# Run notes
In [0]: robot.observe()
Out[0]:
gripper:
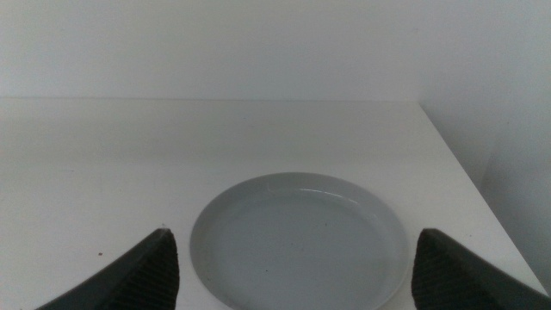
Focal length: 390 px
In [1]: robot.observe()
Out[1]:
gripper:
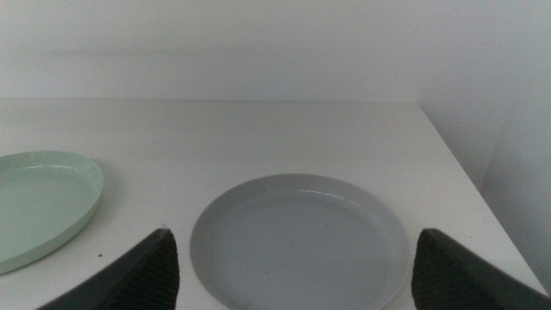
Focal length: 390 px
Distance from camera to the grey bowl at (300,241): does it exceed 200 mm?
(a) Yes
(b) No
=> (a)
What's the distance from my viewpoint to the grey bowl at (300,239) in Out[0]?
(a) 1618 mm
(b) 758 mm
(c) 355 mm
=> (c)
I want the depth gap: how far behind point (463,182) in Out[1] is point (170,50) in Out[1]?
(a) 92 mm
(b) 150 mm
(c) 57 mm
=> (b)
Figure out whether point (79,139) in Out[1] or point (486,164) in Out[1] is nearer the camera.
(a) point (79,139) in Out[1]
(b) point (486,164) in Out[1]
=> (a)
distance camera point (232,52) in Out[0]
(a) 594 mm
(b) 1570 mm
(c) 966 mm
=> (a)
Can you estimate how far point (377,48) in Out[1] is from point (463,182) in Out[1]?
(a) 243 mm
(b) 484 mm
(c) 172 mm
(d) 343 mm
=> (a)
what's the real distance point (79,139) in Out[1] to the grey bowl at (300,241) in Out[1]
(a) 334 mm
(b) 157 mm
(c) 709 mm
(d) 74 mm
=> (a)
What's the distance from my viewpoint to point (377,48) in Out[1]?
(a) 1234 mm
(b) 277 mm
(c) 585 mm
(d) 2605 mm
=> (c)
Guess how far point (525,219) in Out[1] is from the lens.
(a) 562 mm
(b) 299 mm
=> (a)
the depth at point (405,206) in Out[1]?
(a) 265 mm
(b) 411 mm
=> (b)
